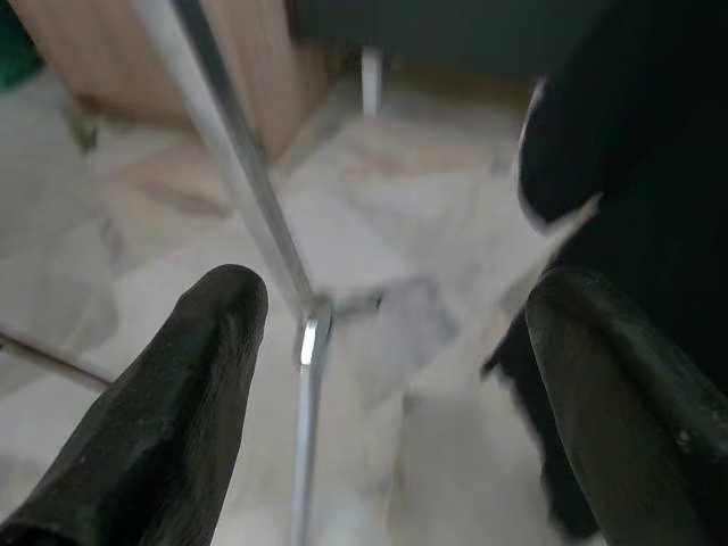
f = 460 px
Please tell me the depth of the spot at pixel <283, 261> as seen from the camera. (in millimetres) The spot at pixel <283, 261> has a depth from the camera of 313 mm.
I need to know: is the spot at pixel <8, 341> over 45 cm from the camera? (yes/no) Yes
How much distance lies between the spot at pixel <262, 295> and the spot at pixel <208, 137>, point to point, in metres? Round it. The real-world distance between the spot at pixel <262, 295> and the spot at pixel <208, 137> is approximately 0.13 m.
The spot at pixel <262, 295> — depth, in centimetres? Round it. The z-distance from the camera to the spot at pixel <262, 295> is 10 cm.
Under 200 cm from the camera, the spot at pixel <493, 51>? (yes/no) Yes
